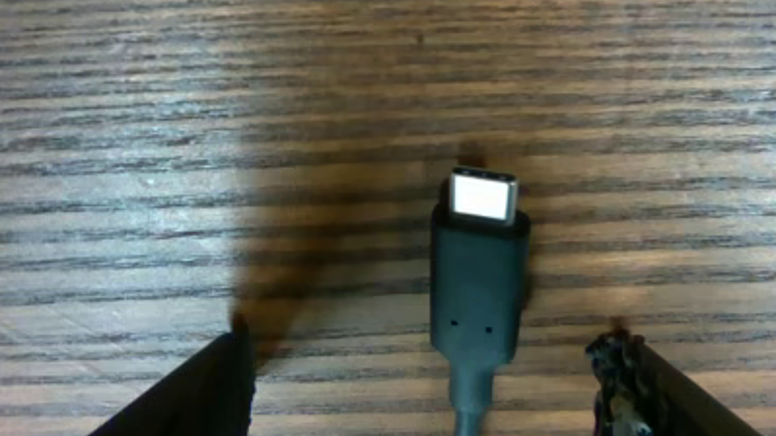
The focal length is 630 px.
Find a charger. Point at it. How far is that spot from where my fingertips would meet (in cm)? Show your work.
Where the fingertips would meet: at (428, 364), depth ≈ 9.5 cm
Charger: at (481, 228), depth ≈ 7.9 cm
Ahead = object depth − fingertip depth = 7.9 − 9.5 = -1.6 cm
Right of the fingertips ≈ 0.7 cm
Down from the fingertips ≈ -2.3 cm
Total distance = √(ahead² + right² + down²) = √((-1.6)² + 0.7² + (-2.3)²) = 2.9 cm
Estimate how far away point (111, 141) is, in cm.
8.0
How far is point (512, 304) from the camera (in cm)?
8.4
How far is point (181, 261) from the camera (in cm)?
8.9
